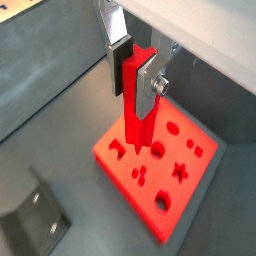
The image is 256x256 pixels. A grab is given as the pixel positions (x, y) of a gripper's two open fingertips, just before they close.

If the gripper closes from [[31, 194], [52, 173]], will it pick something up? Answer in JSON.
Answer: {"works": true}

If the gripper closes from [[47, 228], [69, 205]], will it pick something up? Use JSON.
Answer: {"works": false, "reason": "off_balance"}

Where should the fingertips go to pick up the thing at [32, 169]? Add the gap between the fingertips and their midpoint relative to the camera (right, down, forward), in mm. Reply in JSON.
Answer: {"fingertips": [[45, 203], [56, 190]], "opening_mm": 31, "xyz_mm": [-175, 122, 366]}

